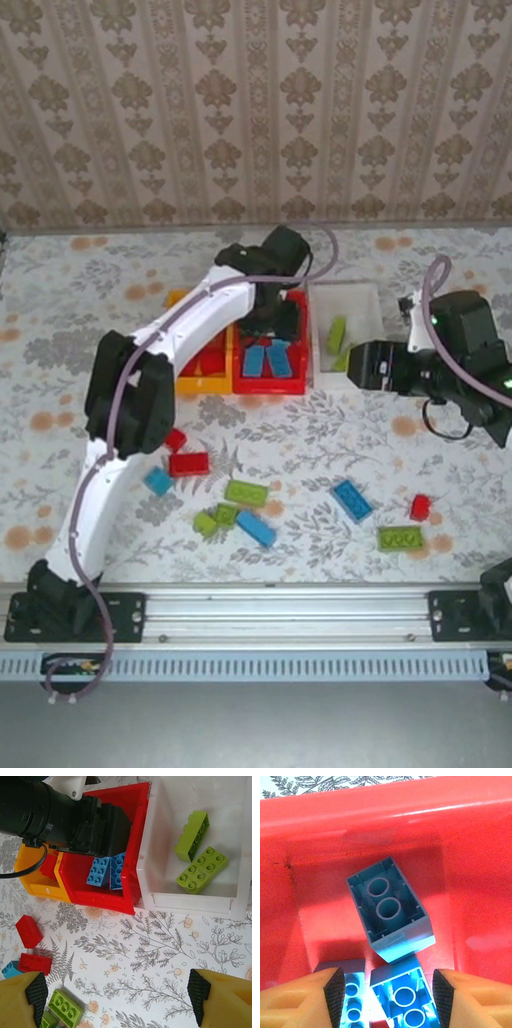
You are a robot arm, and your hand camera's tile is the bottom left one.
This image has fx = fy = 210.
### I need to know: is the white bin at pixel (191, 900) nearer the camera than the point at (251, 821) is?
no

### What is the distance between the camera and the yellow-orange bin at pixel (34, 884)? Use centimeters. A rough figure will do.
39 cm

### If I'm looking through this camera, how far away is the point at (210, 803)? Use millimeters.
302 mm

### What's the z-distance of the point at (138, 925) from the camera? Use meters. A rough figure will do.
0.32 m

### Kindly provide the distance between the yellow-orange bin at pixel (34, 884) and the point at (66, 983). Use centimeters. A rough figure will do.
19 cm

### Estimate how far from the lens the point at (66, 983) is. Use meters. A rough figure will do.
0.35 m

